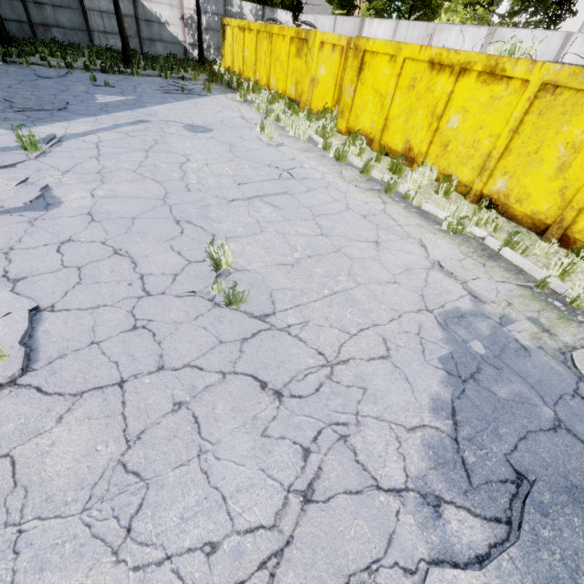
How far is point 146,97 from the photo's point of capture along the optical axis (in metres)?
10.7

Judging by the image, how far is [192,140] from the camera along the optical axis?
7.65m

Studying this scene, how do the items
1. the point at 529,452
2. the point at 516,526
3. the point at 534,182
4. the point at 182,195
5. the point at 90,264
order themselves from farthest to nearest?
1. the point at 534,182
2. the point at 182,195
3. the point at 90,264
4. the point at 529,452
5. the point at 516,526

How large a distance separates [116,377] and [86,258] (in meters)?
1.89

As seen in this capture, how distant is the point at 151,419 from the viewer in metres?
2.29

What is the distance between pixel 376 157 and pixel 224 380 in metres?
7.82

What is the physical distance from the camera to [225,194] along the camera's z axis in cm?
538

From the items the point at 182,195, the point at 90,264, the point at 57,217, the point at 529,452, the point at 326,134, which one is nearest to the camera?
the point at 529,452

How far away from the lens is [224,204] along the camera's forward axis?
16.9ft

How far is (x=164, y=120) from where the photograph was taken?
8.64 metres

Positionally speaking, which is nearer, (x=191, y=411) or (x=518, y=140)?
(x=191, y=411)

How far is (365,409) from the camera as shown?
8.51 ft

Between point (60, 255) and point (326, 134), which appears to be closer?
point (60, 255)

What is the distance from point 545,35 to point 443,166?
28.6ft

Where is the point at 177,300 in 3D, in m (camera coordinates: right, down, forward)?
(-1.28, 0.10, 3.27)

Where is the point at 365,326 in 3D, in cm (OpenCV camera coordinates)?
(85, 39, 337)

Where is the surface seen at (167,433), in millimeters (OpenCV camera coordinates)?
(-948, 1080, 2223)

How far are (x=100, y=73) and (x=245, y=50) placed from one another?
739cm

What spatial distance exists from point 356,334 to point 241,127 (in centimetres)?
861

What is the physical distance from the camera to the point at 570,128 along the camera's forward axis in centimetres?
514

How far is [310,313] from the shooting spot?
3.41 metres

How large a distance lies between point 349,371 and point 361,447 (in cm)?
70

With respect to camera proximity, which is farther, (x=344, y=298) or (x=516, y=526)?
(x=344, y=298)
